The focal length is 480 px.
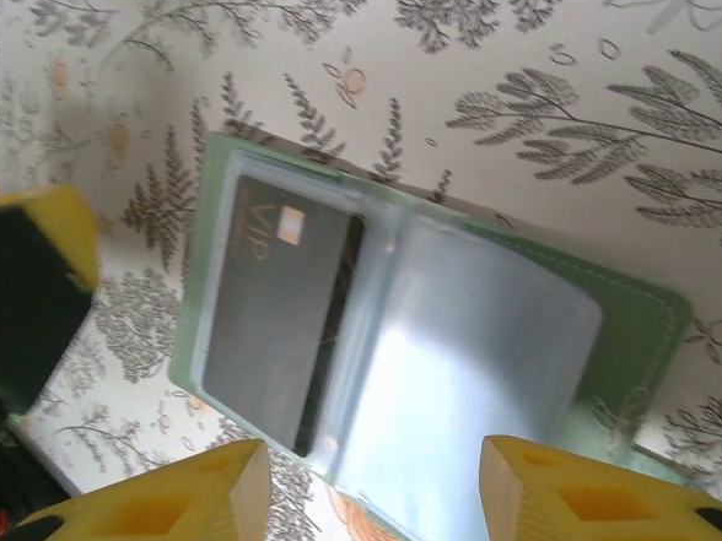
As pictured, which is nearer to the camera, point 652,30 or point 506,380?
point 652,30

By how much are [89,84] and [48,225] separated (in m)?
0.12

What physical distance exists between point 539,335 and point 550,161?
0.148 feet

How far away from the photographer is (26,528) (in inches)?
2.46

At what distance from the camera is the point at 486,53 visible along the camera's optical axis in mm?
128

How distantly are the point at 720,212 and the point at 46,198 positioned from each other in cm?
17.7

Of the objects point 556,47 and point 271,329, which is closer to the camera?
point 556,47

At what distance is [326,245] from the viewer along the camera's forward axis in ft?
0.49

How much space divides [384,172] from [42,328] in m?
0.11

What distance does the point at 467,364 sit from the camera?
136mm

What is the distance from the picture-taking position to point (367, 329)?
0.501 ft

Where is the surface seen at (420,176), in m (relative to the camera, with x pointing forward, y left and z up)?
(0.142, -0.018, 0.028)

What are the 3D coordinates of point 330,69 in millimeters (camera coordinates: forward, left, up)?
(155, 10, 65)

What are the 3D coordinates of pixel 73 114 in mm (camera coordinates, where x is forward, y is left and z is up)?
(235, 141, 76)

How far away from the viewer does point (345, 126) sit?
0.504 ft

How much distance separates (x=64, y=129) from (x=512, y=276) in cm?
23.2

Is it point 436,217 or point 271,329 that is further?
point 271,329

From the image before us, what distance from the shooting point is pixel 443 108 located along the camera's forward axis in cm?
13.6

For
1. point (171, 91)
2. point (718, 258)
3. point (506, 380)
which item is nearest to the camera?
point (718, 258)

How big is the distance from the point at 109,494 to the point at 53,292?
0.293 ft

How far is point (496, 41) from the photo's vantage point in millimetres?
127

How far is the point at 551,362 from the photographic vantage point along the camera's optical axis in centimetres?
12.4

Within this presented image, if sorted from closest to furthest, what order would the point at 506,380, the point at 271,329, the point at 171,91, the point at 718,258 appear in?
the point at 718,258 < the point at 506,380 < the point at 271,329 < the point at 171,91
